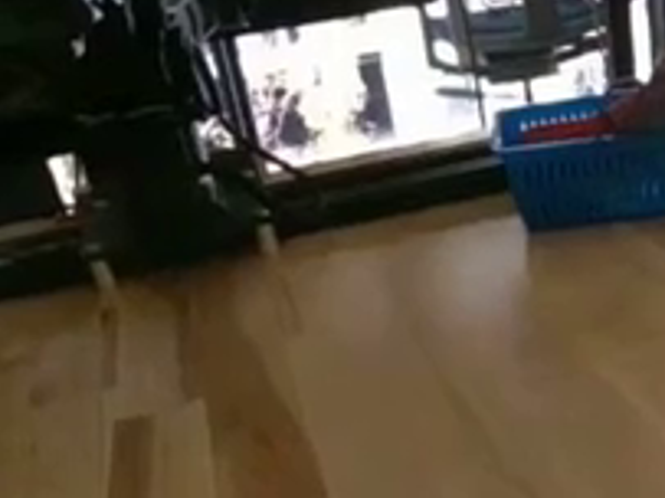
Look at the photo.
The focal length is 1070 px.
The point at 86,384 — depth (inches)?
The camera is 22.9 inches from the point at 86,384.
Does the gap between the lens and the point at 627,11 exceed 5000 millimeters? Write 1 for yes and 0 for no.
0
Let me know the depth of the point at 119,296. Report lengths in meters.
It's roughly 0.706 meters from the lens.
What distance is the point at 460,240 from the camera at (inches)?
Roughly 27.0 inches from the viewpoint.
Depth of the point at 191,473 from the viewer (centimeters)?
Around 47.1 centimeters.
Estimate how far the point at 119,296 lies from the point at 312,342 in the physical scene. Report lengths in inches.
About 6.9 inches apart.
